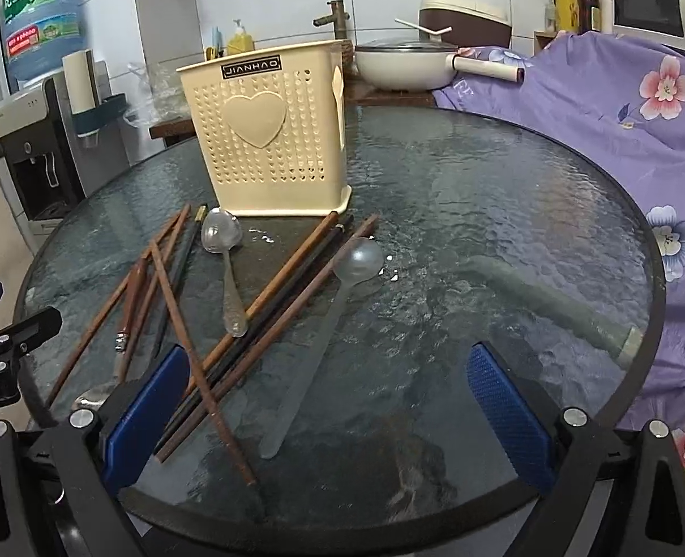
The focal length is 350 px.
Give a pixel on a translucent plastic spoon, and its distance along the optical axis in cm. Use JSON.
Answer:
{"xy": [326, 325], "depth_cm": 21.6}

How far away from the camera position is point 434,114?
24.34 inches

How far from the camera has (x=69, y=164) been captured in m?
0.698

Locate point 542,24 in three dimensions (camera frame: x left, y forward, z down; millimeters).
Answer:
(-786, 892, -932)

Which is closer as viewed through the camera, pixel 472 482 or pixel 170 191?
pixel 472 482

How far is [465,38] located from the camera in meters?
0.799

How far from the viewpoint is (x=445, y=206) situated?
32.1 cm

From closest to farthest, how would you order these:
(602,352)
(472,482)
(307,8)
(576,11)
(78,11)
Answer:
(472,482) → (602,352) → (78,11) → (576,11) → (307,8)

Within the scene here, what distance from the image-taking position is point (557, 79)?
63.3 centimetres

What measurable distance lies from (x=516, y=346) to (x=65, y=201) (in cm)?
111.8

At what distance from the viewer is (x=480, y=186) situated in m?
0.352

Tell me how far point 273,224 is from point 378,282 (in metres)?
0.129

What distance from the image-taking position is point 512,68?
2.012 feet

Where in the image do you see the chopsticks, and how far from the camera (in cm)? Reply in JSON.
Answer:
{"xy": [238, 347], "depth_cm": 20.0}

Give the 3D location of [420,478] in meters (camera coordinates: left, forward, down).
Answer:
(-0.036, 0.136, 0.091)

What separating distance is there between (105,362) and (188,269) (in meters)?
0.109

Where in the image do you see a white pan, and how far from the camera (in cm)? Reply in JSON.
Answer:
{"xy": [406, 66], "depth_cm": 71.6}

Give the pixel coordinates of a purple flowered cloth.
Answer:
[667,150]

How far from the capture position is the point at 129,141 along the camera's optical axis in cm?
91.7

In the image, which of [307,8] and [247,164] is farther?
[307,8]

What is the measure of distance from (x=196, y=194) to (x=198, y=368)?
11.35 inches
